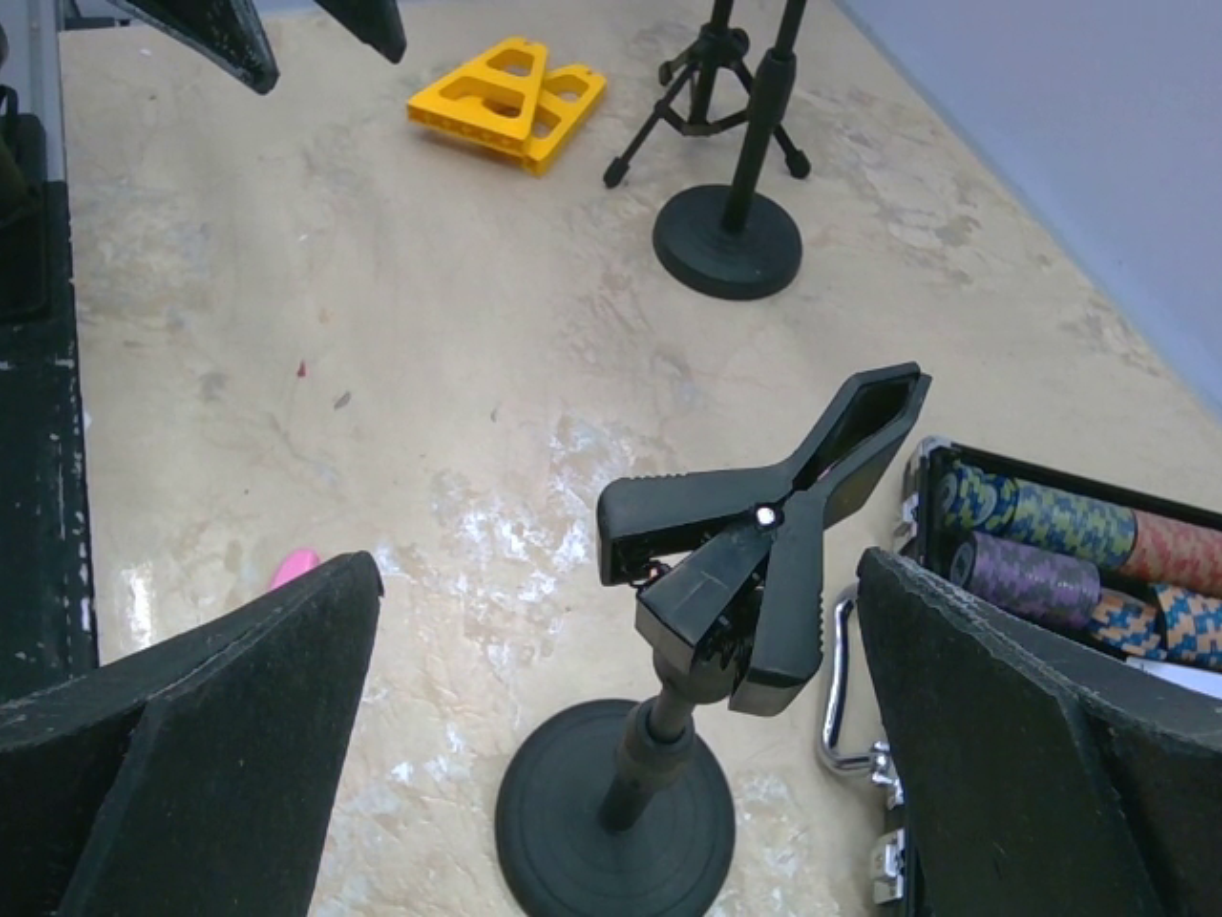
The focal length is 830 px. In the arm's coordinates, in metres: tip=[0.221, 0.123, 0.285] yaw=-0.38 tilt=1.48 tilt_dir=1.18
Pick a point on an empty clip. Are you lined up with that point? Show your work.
Empty clip: at (772, 530)
Going straight down, the gripper lands at: (544, 910)
Offset right in the image ~ 0.031 m
Offset up in the image ~ 0.018 m
Image right, in the arm's axes = (cos(yaw), sin(yaw)) = (cos(-0.38), sin(-0.38)) = (0.929, -0.371)
Image up, in the arm's axes = (-sin(yaw), cos(yaw)) = (0.371, 0.929)
Move = offset right * image right + offset up * image up = 0.031 * (0.929, -0.371) + 0.018 * (0.371, 0.929) = (0.035, 0.005) m
Goal = tip + move = (0.221, 0.123) + (0.035, 0.005) = (0.256, 0.128) m
Distance to move = sqrt(0.035**2 + 0.005**2) = 0.035 m
Lined up (within 0.02 m)? 0.035 >= 0.02, so no
